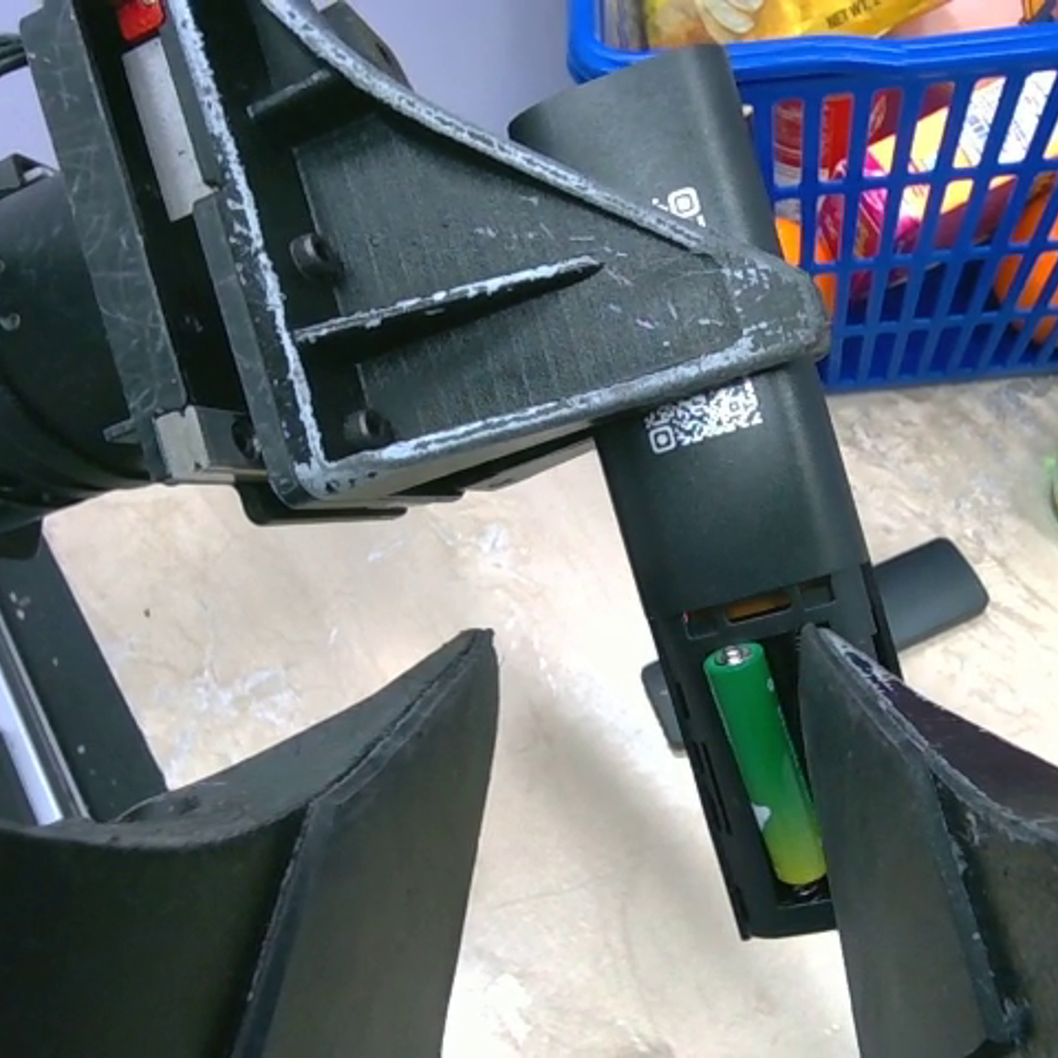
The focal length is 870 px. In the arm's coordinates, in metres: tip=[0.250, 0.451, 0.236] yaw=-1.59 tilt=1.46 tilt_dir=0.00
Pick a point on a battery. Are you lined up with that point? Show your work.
Battery: at (737, 671)
Going straight down, the gripper lands at: (646, 646)
Offset right in the image: about 0.016 m
Offset up in the image: about -0.009 m
Image right, in the arm's axes = (cos(yaw), sin(yaw)) = (cos(-1.59), sin(-1.59)) = (-0.019, -1.000)
Image up, in the arm's axes = (-sin(yaw), cos(yaw)) = (1.000, -0.019)
Move = offset right * image right + offset up * image up = 0.016 * (-0.019, -1.000) + (-0.009) * (1.000, -0.019) = (-0.009, -0.016) m
Goal = tip + move = (0.250, 0.451) + (-0.009, -0.016) = (0.241, 0.435) m
Length of the move = sqrt((-0.009)^2 + (-0.016)^2) = 0.018 m
Lined up (within 0.02 m)? 0.018 < 0.02, so yes
